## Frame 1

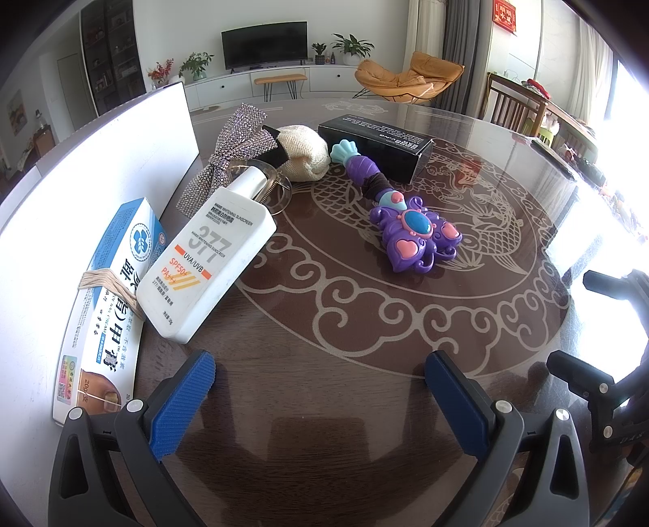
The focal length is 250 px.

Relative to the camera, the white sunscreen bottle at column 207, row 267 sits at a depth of 111 mm.
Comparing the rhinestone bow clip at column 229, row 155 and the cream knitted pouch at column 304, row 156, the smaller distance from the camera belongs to the rhinestone bow clip.
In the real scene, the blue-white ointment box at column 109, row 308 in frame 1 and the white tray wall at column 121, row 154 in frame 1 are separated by 109 mm, point to point.
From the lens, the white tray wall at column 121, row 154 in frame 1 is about 116 mm away.
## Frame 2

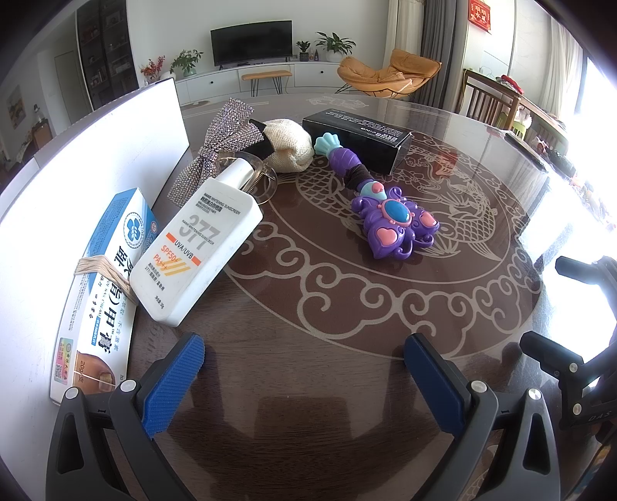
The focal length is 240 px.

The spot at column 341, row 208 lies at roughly 170 mm from the camera.
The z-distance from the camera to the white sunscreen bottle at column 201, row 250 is 112 mm.
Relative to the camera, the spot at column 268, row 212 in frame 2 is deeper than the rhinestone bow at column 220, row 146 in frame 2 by 36 mm.
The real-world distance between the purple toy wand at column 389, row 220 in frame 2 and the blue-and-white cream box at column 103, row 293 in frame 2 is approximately 168 mm.
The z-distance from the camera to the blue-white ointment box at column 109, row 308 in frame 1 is 92 mm.
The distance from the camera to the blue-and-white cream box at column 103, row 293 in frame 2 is 92 mm.
